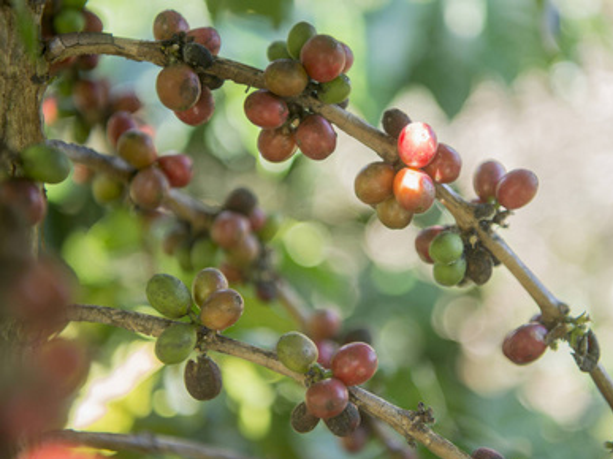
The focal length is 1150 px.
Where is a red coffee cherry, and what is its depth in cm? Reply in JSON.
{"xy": [525, 344], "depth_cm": 39.5}
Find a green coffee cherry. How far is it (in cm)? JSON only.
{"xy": [45, 163], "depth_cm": 35.1}
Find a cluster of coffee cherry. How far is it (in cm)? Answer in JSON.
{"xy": [186, 336], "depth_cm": 36.1}
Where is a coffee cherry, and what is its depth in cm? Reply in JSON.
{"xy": [178, 87], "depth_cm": 36.9}
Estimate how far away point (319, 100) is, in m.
0.391
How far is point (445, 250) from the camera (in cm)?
38.8
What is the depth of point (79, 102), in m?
0.474
